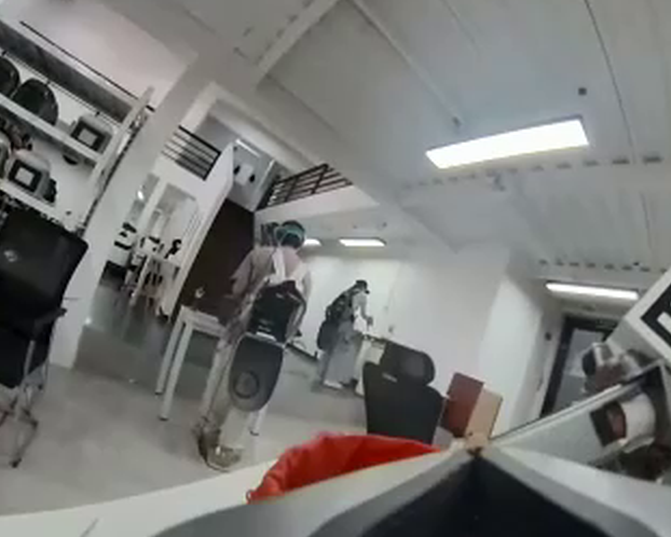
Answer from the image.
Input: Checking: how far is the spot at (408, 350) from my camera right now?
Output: About 1448 mm
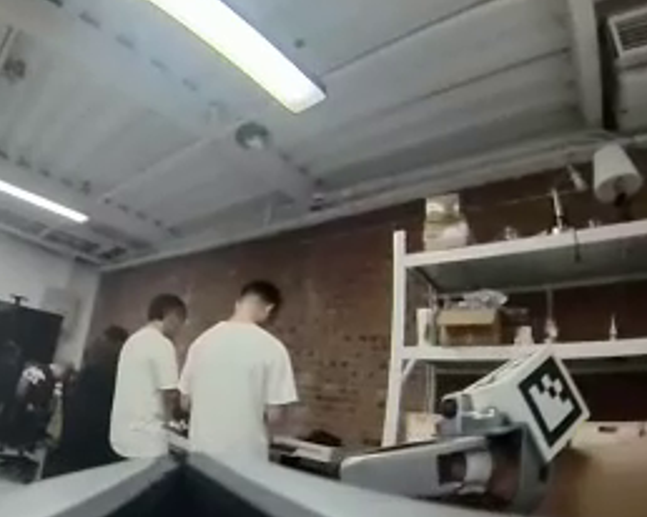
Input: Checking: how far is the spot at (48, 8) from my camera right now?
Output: About 1378 mm
